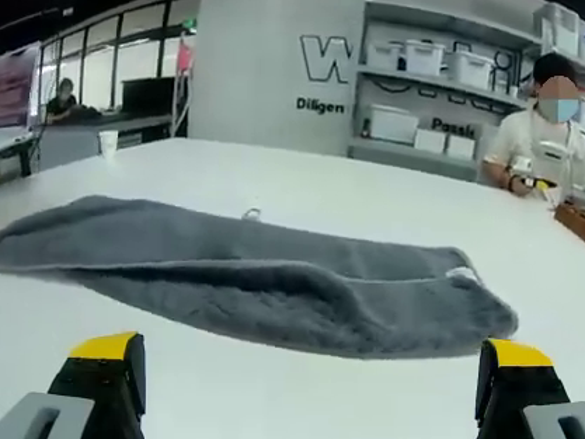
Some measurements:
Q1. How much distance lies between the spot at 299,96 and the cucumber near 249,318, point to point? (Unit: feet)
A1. This photo doesn't show any cucumber.

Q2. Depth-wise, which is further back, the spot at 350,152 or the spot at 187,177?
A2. The spot at 350,152 is farther.

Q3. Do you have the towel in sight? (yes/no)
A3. Yes.

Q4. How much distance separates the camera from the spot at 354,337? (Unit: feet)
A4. The camera is 0.8 feet from the spot at 354,337.

